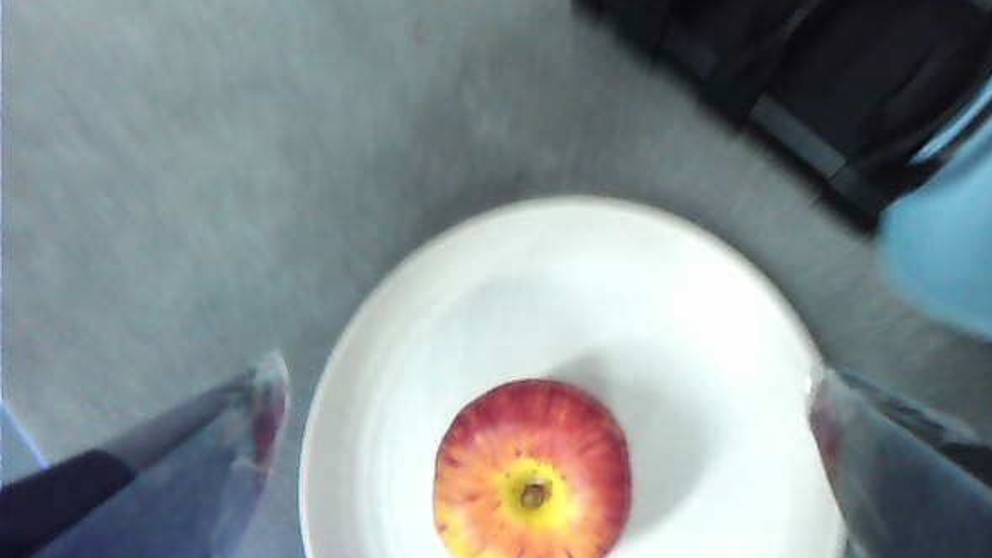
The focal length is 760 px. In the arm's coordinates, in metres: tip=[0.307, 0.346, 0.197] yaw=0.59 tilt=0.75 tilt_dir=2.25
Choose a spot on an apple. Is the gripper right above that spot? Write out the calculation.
Apple: at (531, 481)
Going straight down, the gripper lands at: (574, 448)
Gap right in the image: about -0.013 m
Gap up in the image: about -0.010 m
Image right, in the arm's axes = (cos(yaw), sin(yaw)) = (cos(0.59), sin(0.59)) = (0.831, 0.556)
Image up, in the arm's axes = (-sin(yaw), cos(yaw)) = (-0.556, 0.831)
Move = gap right * image right + gap up * image up = -0.013 * (0.831, 0.556) + (-0.010) * (-0.556, 0.831) = (-0.005, -0.016) m
New position = tip + move = (0.307, 0.346) + (-0.005, -0.016) = (0.302, 0.330) m
Distance to move = sqrt((-0.005)^2 + (-0.016)^2) = 0.017 m
Lined up (within 0.02 m)? 0.017 < 0.02, so yes
